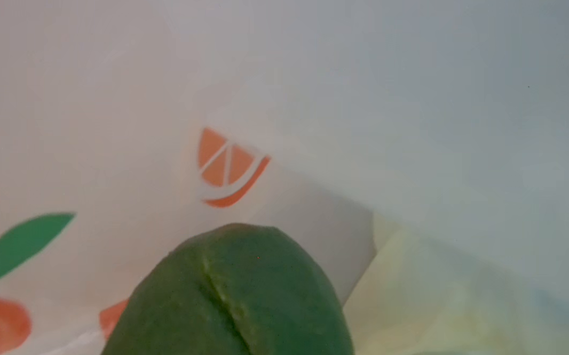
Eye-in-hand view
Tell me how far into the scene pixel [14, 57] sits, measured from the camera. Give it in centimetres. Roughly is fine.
20 cm.
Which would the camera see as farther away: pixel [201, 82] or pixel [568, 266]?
Pixel [201, 82].
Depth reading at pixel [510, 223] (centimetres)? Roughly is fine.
16 cm.
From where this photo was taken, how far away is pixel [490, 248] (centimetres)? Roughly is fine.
15 cm.
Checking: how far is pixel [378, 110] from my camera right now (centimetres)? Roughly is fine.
18 cm.
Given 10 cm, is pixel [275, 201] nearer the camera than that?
No.
